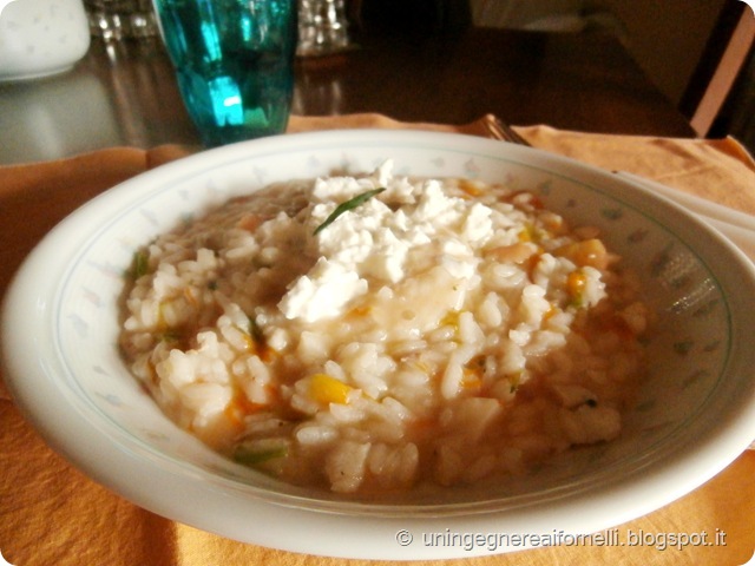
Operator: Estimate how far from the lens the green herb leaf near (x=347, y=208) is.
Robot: approx. 11.6 inches
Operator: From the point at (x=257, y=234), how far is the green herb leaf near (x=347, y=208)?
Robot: approx. 1.4 inches
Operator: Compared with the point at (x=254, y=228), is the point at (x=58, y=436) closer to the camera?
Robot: yes
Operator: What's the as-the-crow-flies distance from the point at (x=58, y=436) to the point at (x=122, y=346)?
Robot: approx. 2.6 inches
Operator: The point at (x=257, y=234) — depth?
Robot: approx. 12.2 inches
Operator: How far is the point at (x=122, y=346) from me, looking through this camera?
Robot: approx. 11.2 inches
